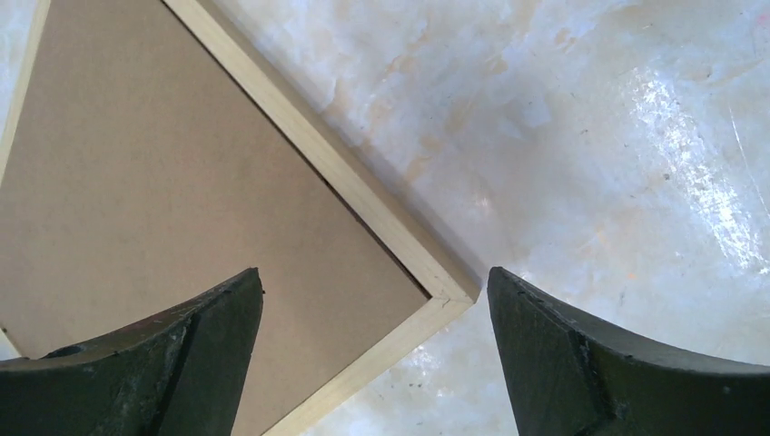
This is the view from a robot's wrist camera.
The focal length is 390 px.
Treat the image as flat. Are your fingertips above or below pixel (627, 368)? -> above
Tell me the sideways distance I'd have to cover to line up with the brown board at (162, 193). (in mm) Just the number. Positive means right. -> -152
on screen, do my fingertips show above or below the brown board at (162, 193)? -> below
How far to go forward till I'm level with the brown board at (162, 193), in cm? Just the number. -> 11.0
